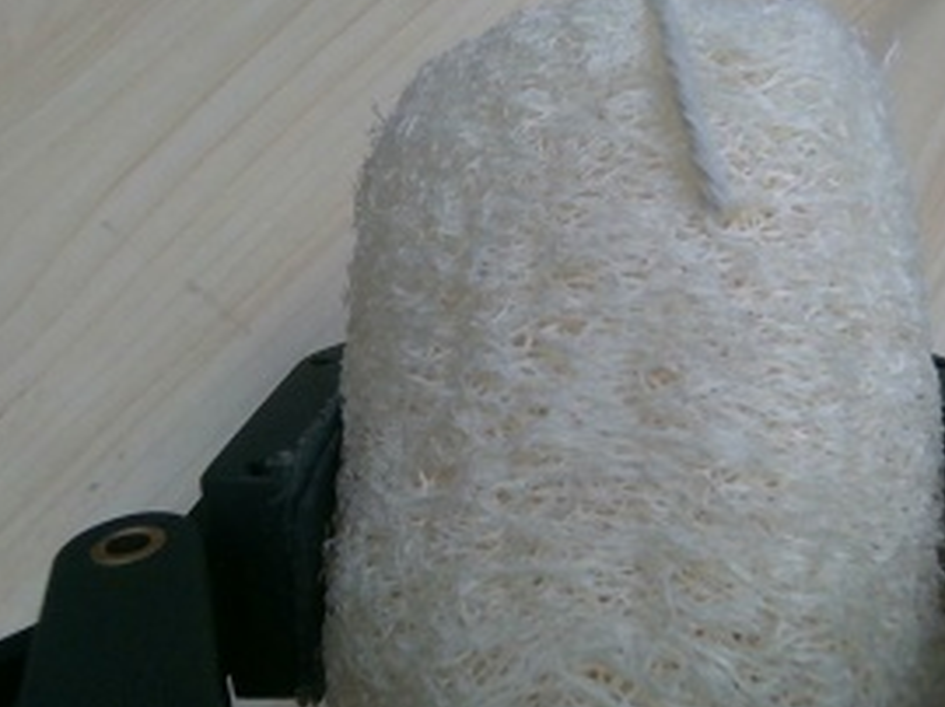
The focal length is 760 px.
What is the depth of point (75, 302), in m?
0.16
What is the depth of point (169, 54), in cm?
18.5
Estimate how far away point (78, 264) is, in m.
0.16
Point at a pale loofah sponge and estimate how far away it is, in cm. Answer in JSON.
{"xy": [638, 579], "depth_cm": 4.9}
